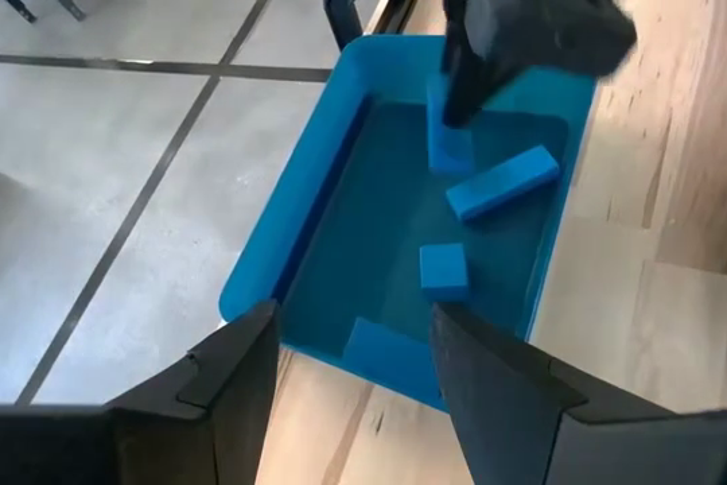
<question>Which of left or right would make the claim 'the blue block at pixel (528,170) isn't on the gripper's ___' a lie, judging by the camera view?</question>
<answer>right</answer>
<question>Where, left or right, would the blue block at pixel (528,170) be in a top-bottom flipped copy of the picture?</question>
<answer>right</answer>
